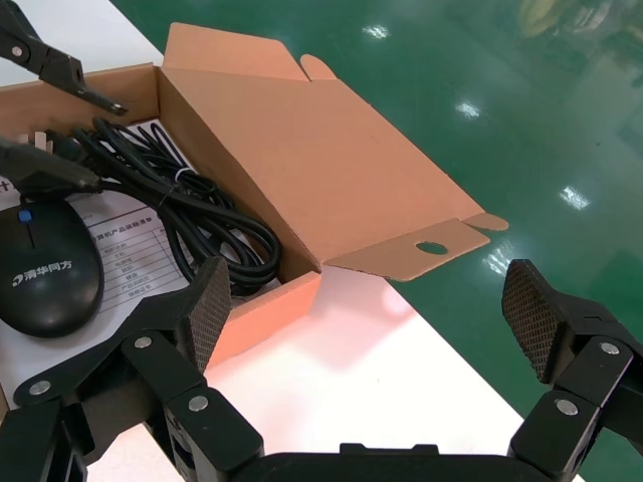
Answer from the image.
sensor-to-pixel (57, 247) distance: 0.262 metres.
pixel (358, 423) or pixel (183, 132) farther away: Pixel (183, 132).
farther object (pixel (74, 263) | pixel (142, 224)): Pixel (142, 224).
